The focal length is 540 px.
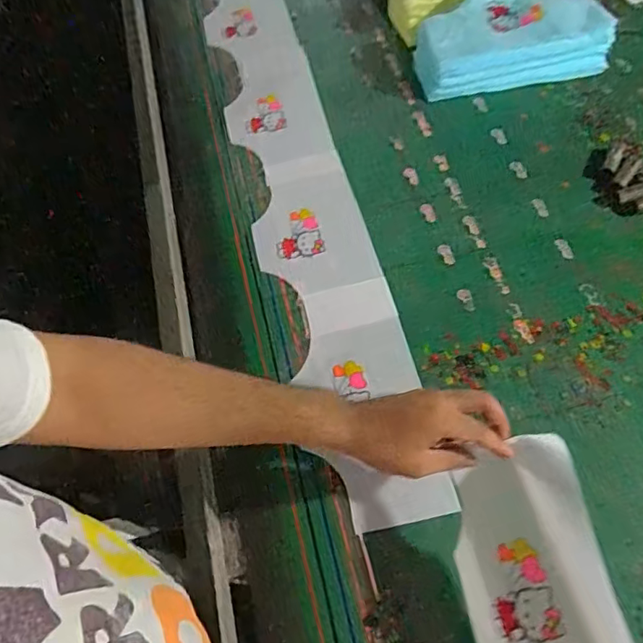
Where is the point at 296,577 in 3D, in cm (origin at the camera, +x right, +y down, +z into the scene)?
(-2.5, 26.5, 54.0)

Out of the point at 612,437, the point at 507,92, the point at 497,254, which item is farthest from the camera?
the point at 507,92

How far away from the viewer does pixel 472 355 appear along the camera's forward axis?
2.108 feet

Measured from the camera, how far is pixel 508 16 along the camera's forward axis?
0.88 m

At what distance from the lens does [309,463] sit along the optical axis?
591mm

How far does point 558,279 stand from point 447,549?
38.4cm

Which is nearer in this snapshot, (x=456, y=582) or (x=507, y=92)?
(x=456, y=582)

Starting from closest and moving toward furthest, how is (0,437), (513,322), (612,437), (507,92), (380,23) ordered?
(0,437)
(612,437)
(513,322)
(507,92)
(380,23)

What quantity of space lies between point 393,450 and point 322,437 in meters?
0.06

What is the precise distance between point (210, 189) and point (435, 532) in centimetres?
61.4

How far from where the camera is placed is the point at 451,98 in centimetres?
88.8

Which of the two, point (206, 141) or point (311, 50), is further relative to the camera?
point (311, 50)

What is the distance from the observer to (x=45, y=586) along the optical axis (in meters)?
0.30

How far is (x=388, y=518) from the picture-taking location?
553 mm

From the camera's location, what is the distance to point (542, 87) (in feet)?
2.95

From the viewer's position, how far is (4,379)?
13.43 inches

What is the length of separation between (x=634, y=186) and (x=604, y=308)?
0.696 ft

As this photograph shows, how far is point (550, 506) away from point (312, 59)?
900 millimetres

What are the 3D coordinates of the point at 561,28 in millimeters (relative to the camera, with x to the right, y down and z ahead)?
(375, -453, 848)

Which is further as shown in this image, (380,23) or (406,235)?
(380,23)

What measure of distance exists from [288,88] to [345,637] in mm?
922

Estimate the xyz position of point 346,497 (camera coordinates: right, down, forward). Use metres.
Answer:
(0.028, 0.191, 0.567)

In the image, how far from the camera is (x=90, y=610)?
32.4 cm
